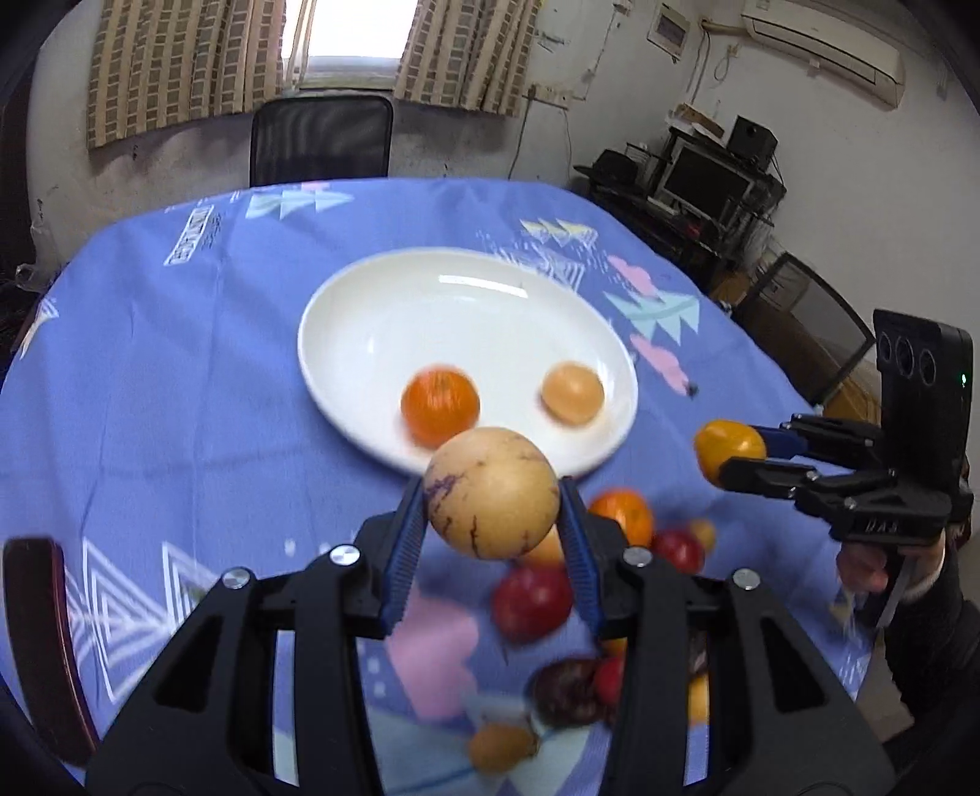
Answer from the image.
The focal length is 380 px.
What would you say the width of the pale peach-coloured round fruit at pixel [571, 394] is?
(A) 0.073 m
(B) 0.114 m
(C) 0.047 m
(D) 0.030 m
C

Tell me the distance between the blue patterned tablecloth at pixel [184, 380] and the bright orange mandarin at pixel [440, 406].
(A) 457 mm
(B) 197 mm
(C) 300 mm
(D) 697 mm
B

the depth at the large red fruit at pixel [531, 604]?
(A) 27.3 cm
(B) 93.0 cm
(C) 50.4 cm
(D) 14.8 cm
D

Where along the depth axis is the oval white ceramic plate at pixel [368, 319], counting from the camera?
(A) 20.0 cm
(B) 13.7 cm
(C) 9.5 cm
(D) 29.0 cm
D

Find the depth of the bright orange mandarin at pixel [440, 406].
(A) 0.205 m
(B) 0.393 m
A

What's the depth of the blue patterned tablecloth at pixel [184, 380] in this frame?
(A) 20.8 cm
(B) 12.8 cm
A

